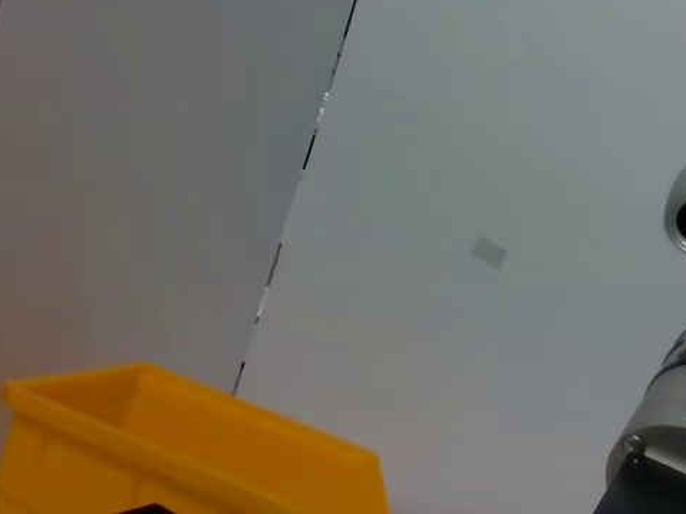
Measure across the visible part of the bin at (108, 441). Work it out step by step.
True size ≈ 19.3 cm
Edges: (7, 438), (336, 438)
Size in pixels = 336 − 7 = 329 px
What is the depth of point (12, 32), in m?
0.496
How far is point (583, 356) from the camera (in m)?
0.792
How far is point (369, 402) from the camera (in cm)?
82.1
